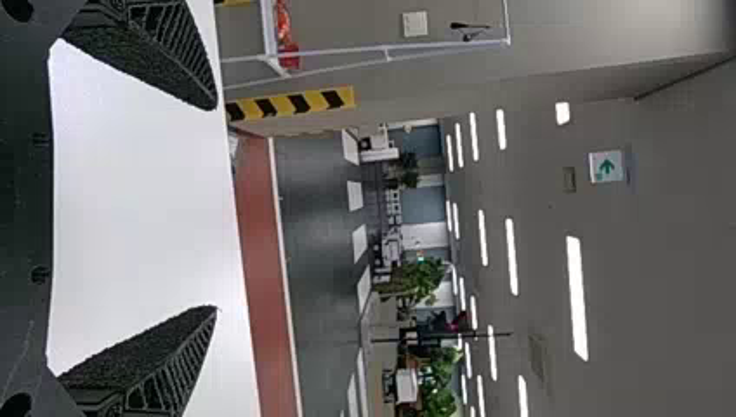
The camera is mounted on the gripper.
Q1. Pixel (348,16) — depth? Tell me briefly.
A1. Pixel (348,16) lies at roughly 6.6 feet from the camera.

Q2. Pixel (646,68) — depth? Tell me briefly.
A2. Pixel (646,68) lies at roughly 6.4 feet from the camera.

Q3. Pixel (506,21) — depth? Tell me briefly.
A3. Pixel (506,21) lies at roughly 5.7 feet from the camera.

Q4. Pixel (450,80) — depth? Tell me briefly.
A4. Pixel (450,80) lies at roughly 6.4 feet from the camera.

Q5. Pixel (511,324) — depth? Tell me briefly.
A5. Pixel (511,324) lies at roughly 22.1 feet from the camera.

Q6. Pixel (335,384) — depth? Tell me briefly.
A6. Pixel (335,384) lies at roughly 15.2 feet from the camera.

